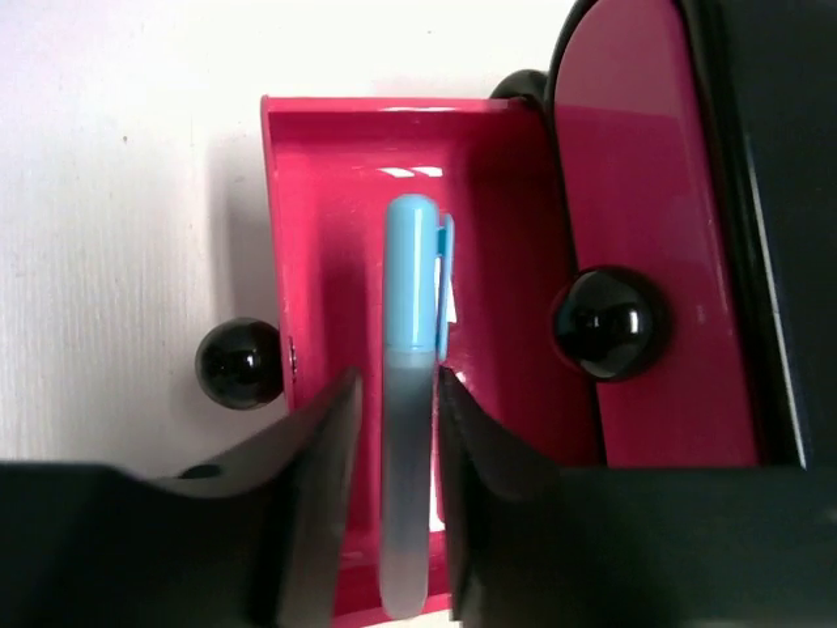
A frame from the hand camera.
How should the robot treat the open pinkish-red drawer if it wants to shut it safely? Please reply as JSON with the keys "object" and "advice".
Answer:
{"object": "open pinkish-red drawer", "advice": "Move the gripper clear of the opening first, then push the front gently and straight until it closes."}
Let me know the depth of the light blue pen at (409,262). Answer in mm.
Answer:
Depth: 134 millimeters.
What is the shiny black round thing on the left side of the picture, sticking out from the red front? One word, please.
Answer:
knob
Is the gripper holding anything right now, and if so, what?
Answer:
a pen with a light blue cap
